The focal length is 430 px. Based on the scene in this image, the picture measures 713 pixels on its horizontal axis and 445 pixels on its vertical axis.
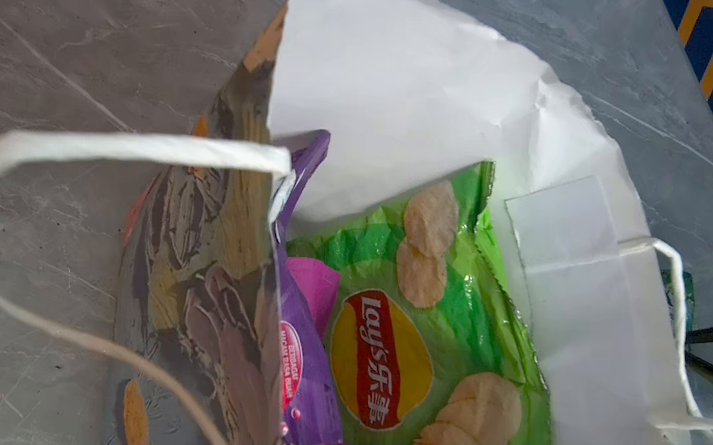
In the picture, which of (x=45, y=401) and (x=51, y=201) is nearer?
(x=45, y=401)

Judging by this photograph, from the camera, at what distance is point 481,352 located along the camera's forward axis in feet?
0.76

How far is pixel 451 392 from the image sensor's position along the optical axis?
240mm

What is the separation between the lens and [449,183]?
24.8cm

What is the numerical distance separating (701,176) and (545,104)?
0.56 metres

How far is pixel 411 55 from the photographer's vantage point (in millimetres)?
162

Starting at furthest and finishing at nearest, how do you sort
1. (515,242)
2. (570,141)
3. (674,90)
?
(674,90) → (515,242) → (570,141)

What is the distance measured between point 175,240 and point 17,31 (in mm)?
352

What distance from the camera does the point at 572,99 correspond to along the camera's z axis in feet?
0.64

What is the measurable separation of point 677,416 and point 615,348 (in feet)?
0.09

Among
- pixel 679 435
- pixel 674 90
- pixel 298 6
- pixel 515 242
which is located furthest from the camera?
pixel 674 90

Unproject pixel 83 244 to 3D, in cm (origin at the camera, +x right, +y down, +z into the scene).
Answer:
(-22.5, 1.7, 31.8)

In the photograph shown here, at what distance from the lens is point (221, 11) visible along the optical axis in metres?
0.43

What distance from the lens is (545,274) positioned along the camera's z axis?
0.22m

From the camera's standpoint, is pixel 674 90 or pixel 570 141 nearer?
pixel 570 141

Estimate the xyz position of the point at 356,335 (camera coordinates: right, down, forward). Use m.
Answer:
(-0.002, 0.070, 0.287)

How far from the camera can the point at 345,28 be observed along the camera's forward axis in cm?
14.1

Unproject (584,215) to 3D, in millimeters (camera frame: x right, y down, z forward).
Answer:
(97, -2, 215)

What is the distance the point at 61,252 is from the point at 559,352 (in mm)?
341

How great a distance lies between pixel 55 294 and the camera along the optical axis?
0.30 m

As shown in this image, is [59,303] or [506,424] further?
[59,303]

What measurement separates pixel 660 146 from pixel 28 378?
0.72 metres
